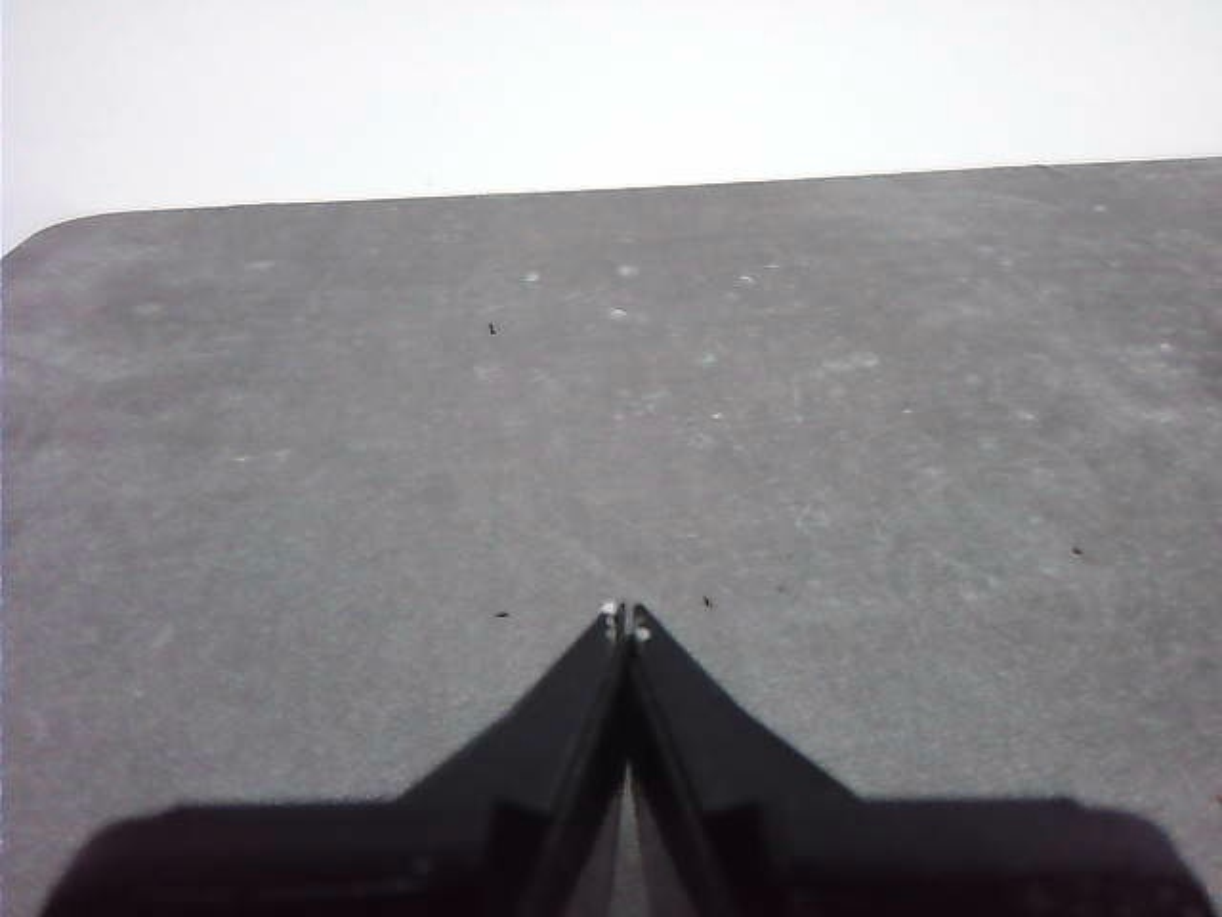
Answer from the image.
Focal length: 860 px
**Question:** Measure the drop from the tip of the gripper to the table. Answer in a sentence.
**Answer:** The drop is 11.8 centimetres.

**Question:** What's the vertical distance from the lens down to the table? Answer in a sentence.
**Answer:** It's 21.3 centimetres up.

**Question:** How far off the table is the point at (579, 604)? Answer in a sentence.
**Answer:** Its height is 0.0 centimetres.

